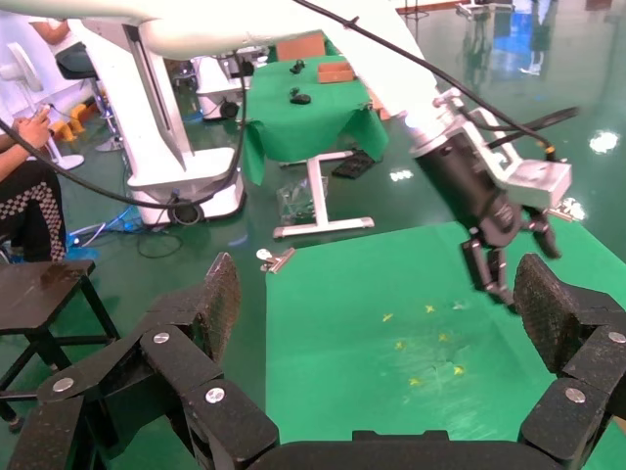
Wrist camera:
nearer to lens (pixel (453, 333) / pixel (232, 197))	pixel (453, 333)
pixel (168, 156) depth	7.4 feet
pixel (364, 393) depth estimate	1.7 feet
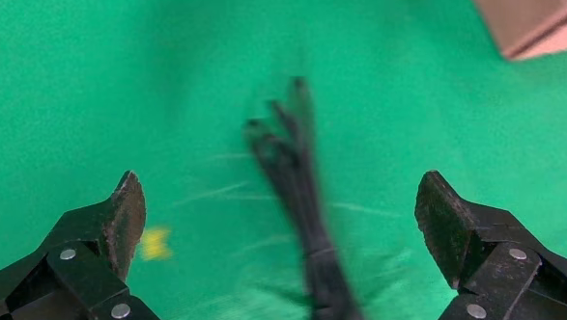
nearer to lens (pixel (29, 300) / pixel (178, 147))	pixel (29, 300)
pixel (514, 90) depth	0.9 feet
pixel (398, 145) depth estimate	0.7 feet
